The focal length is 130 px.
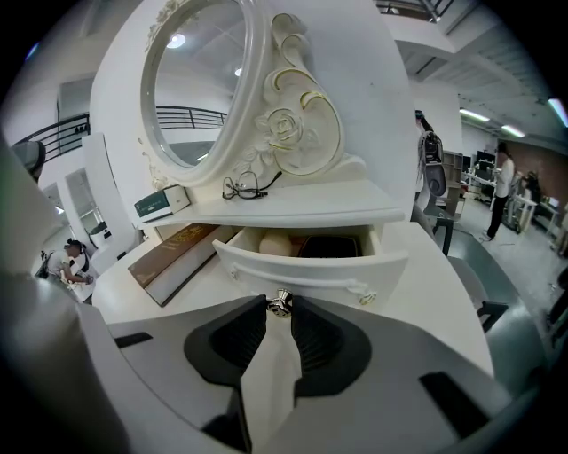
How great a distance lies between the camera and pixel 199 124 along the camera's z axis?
280 millimetres

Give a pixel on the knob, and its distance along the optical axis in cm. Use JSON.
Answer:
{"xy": [280, 303], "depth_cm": 9.9}

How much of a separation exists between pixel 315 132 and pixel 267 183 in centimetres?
13.2

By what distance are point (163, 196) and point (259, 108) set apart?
1.078ft

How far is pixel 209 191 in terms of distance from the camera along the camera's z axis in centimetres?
33.6

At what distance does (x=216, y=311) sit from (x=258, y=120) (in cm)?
28.2

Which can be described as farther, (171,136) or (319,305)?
(171,136)

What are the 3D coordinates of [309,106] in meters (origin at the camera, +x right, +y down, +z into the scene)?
(0.042, -0.193, 0.166)

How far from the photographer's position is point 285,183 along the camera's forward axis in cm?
25.7

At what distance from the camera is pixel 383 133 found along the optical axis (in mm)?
170

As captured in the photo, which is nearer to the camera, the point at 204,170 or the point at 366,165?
the point at 366,165

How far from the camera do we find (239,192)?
0.281 metres

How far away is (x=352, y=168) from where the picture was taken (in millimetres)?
208

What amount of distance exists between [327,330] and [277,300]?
4.9cm

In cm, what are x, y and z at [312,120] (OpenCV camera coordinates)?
(4.8, -17.5, 17.8)

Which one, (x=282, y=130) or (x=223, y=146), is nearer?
(x=282, y=130)

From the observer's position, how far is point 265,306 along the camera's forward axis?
0.099m

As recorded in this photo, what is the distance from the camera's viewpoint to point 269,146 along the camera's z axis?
226mm
